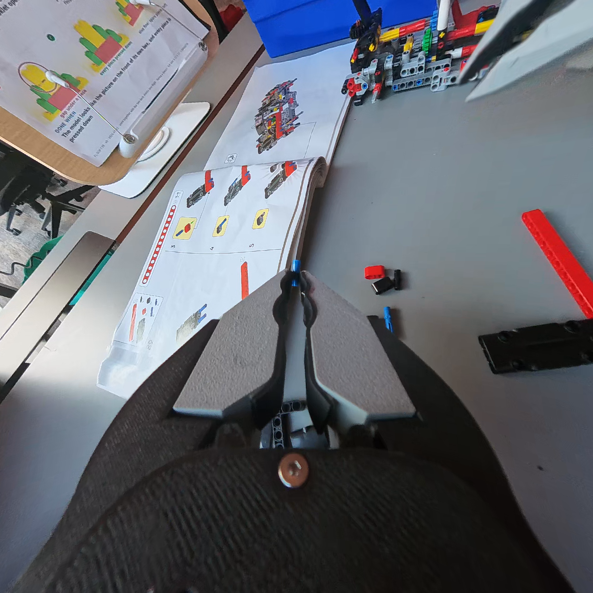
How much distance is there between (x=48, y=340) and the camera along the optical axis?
0.332 metres

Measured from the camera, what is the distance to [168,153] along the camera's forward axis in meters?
0.419

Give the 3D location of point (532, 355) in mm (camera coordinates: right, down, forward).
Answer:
(133, 33, 140)

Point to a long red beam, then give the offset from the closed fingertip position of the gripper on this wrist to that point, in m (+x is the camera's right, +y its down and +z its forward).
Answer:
(558, 256), offset (0.164, -0.010, 0.003)

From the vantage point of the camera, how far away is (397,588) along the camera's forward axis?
0.037 metres

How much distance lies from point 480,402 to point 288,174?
0.237m

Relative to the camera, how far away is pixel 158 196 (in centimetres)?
37.8

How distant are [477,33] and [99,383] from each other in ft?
1.688

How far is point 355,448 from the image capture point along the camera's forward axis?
55mm

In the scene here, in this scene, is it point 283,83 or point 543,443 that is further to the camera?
point 283,83

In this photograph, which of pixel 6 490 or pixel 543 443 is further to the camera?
pixel 6 490

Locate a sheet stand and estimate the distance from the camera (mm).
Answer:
[96, 64], 303 mm

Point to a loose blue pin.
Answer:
(388, 317)

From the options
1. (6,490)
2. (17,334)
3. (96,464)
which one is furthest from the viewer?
(17,334)

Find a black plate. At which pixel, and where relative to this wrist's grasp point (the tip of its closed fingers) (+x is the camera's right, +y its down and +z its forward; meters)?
(539, 346), offset (0.137, 0.043, -0.012)

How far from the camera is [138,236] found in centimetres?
35.1

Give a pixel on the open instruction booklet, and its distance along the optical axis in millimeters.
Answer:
(224, 240), 260 millimeters

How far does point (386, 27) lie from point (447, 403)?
1.626 feet

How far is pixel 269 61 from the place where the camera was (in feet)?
1.427

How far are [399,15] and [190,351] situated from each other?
0.492 metres

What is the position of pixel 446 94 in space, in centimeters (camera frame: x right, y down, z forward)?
(15.4, -20.7, 25.5)

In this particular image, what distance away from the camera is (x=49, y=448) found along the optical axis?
0.812 ft
